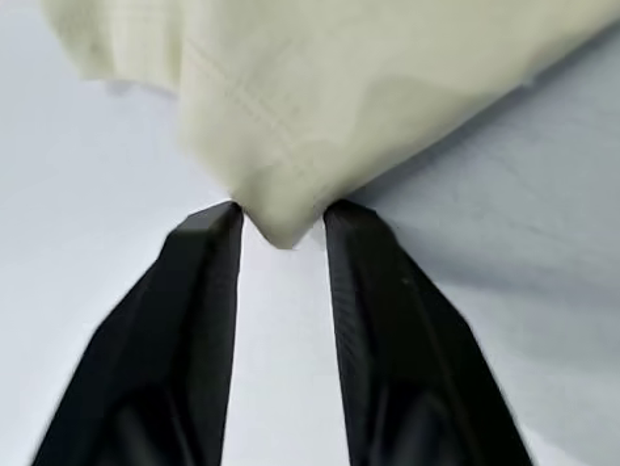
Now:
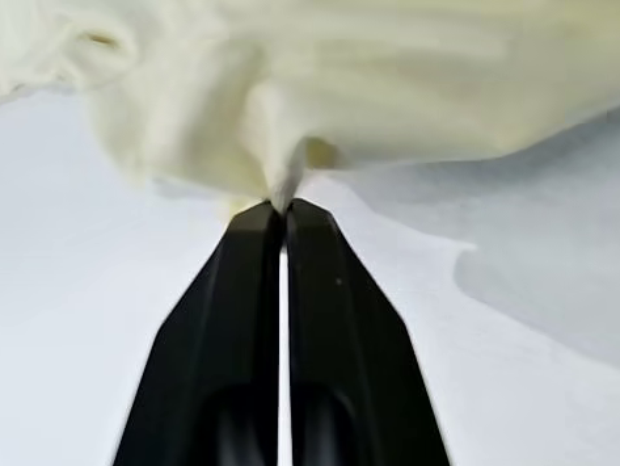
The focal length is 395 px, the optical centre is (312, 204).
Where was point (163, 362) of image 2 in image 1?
on the gripper
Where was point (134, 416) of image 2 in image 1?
on the gripper
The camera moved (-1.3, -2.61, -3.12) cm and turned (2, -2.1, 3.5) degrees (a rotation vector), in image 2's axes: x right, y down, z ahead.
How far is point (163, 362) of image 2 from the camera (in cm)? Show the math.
Match in image 1: it moves with the camera, so can't triangulate
Depth ≈ 6.0 cm
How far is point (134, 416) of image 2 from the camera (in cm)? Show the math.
Match in image 1: it moves with the camera, so can't triangulate
Depth ≈ 5.4 cm
